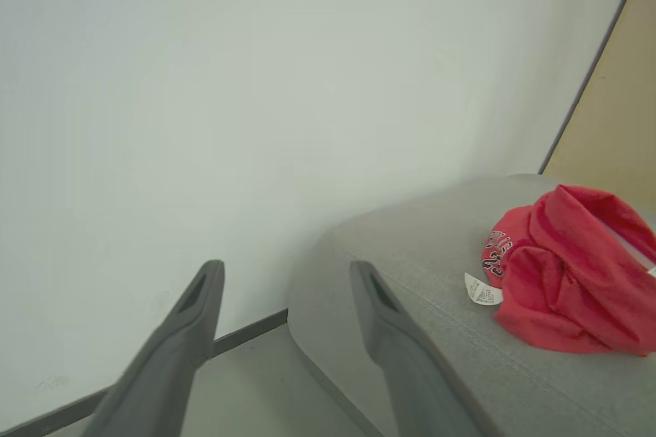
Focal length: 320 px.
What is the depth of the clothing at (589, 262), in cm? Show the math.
Actual size ≈ 17.0 cm
Endpoints: (585, 352), (593, 189)
Size in the image = √((593 − 585)² + (352 − 189)²) = 163 px
Distance from the camera = focal length × actual size ÷ size in the image = 320 × 17.0 ÷ 163 = 33.4 cm
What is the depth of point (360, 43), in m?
0.496
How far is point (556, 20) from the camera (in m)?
0.843
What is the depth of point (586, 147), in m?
1.197
